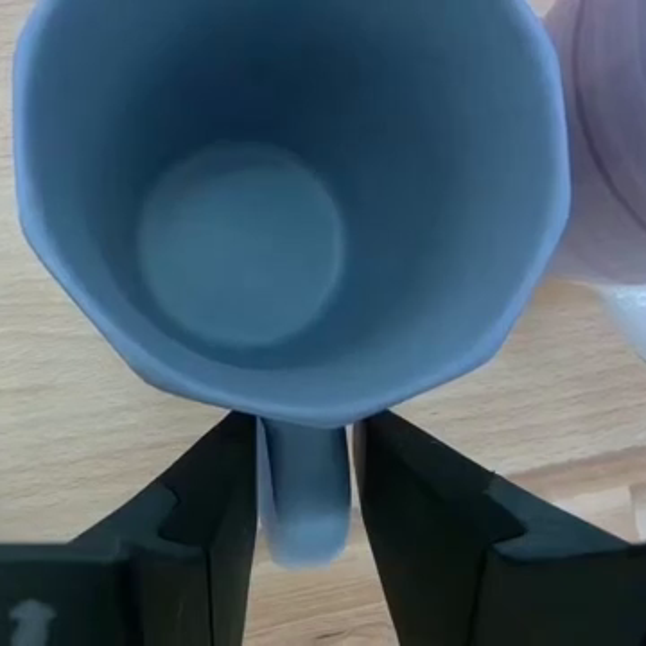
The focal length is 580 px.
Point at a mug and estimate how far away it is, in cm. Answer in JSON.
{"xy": [293, 194], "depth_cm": 14.6}
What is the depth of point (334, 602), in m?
0.227
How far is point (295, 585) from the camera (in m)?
0.225
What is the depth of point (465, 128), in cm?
11.3
